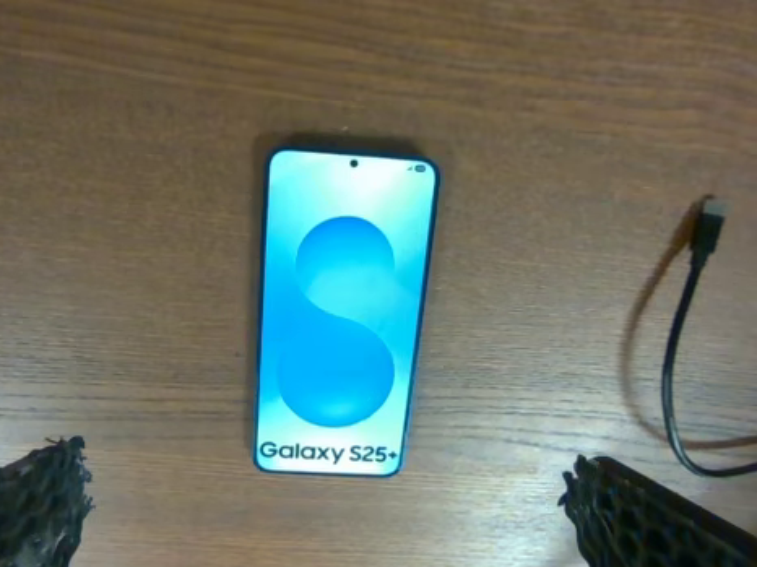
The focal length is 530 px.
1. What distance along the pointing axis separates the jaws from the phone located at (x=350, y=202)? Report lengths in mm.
151 millimeters.
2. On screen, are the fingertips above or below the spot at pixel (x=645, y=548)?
In the frame, the fingertips are above the spot at pixel (x=645, y=548).
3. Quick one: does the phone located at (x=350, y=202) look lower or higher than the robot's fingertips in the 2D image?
In the 2D image, the phone located at (x=350, y=202) appears higher than the robot's fingertips.
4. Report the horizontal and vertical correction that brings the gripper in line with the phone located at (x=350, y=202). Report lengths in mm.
The move is 5 millimeters right and 7 millimeters up.
